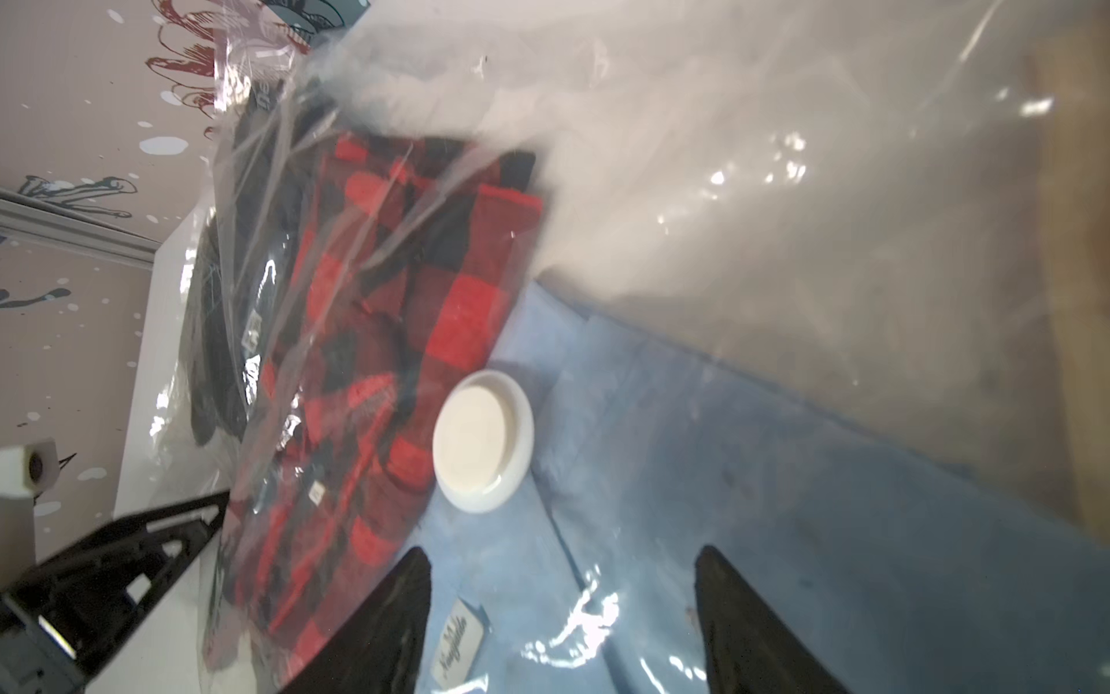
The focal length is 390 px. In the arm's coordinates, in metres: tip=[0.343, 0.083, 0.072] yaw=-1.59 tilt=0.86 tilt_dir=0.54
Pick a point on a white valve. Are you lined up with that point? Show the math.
White valve: pixel (483, 440)
Spot straight below the gripper: (636, 528)
Gap right in the image ≈ -0.053 m
Gap up in the image ≈ 0.028 m
Image right, in the arm's axes = (cos(yaw), sin(yaw)) = (cos(-1.59), sin(-1.59)) = (-0.019, -1.000)
Image up, in the arm's axes = (-sin(yaw), cos(yaw)) = (1.000, -0.019)
Move = gap right * image right + gap up * image up = -0.053 * (-0.019, -1.000) + 0.028 * (1.000, -0.019) = (0.029, 0.052) m
Target = tip + move = (0.343, 0.083) + (0.029, 0.052) = (0.372, 0.135) m
Length of the move = sqrt(0.029^2 + 0.052^2) = 0.060 m
Lined up (within 0.02 m)? 0.060 >= 0.02, so no
